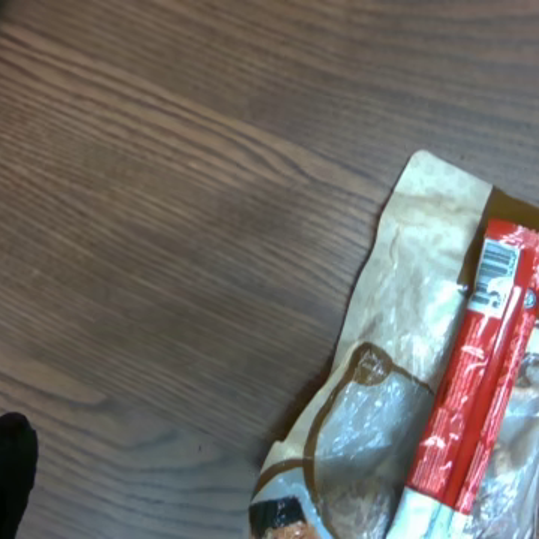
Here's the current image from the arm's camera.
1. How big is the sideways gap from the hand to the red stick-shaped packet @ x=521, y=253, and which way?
right: 10 centimetres
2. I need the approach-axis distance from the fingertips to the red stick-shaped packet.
12 centimetres
